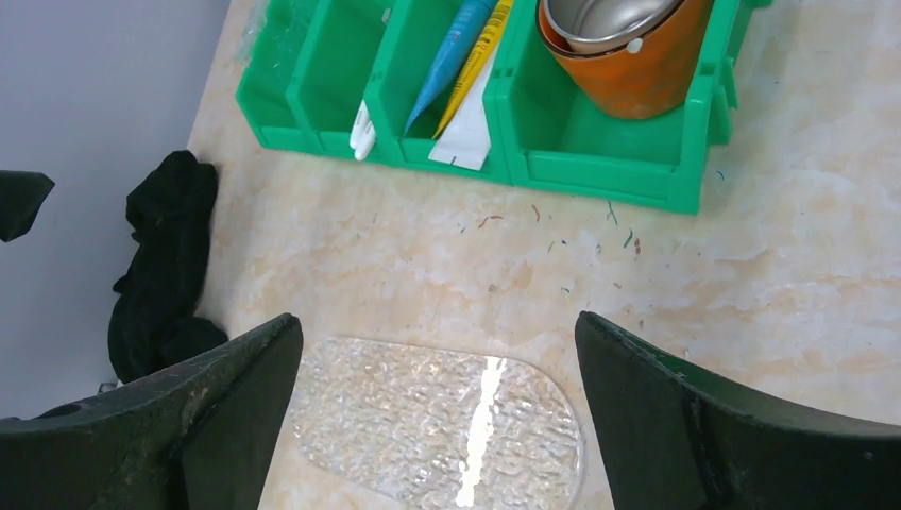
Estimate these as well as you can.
- Would someone who claims the orange steel-lined mug near (x=636, y=84) lies left of the image centre be mistaken?
- yes
- Suppose a fan blew on the orange steel-lined mug near (x=636, y=84) from the side that faces away from the centre of the picture. Which way would it get pushed, left or right?
- left
